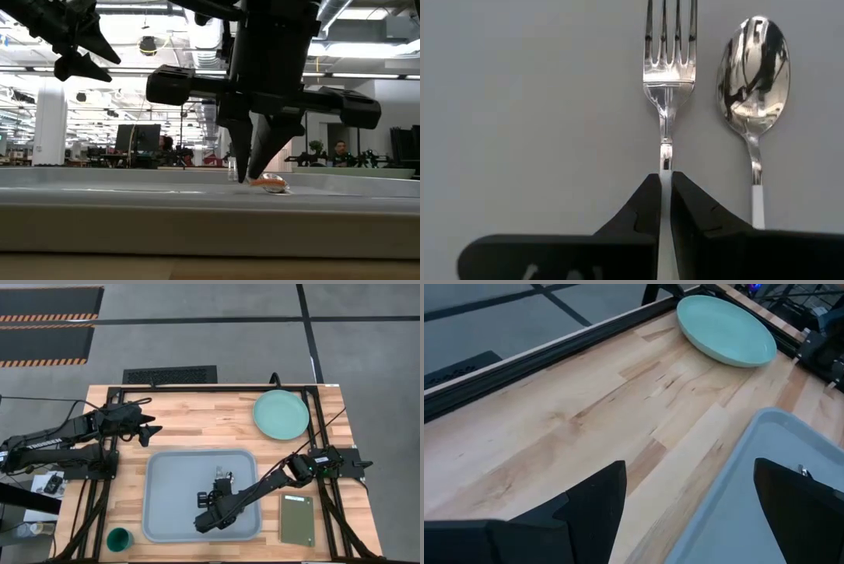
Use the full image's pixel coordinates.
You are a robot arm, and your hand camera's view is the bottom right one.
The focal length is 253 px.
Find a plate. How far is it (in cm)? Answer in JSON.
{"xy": [726, 329], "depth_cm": 63.5}
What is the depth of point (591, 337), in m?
0.440
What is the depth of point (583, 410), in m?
0.363
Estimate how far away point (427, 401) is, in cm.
28.9
